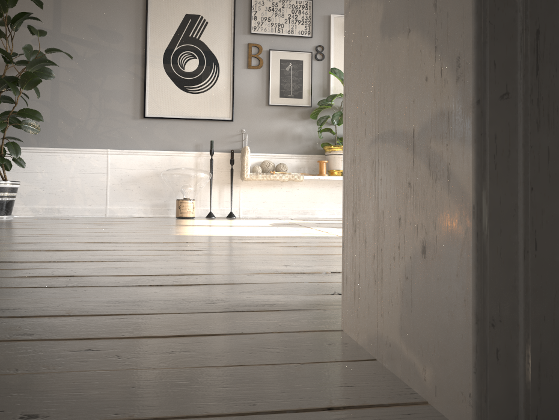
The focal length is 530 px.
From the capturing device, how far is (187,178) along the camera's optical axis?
14.4ft

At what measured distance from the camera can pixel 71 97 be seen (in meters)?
4.62

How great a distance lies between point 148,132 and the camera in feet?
15.6

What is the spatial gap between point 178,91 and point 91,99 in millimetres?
763

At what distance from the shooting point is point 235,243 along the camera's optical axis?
2434mm

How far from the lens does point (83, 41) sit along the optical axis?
4616 millimetres

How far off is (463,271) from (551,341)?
104 millimetres

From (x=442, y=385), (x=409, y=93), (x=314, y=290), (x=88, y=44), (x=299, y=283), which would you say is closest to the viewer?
(x=442, y=385)

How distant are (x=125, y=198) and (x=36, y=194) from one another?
756 millimetres

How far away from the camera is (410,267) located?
65 cm

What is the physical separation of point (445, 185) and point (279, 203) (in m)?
4.43

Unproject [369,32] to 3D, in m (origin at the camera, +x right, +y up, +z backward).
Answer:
(0.14, 0.27, -0.79)

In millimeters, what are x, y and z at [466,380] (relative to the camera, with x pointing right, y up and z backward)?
(181, -164, -530)

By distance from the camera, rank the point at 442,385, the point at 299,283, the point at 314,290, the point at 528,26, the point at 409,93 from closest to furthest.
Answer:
1. the point at 528,26
2. the point at 442,385
3. the point at 409,93
4. the point at 314,290
5. the point at 299,283

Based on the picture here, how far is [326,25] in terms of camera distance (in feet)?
16.4

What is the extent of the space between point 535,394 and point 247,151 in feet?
13.7

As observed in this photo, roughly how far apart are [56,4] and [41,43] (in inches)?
14.6

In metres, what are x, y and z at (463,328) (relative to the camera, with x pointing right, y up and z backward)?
(0.18, -0.12, -0.54)

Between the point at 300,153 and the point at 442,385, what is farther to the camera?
the point at 300,153

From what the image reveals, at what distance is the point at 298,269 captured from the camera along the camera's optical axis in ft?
5.26

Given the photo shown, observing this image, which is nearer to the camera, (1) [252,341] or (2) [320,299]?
(1) [252,341]

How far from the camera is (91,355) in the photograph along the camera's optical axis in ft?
2.50

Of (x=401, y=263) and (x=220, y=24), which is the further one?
(x=220, y=24)
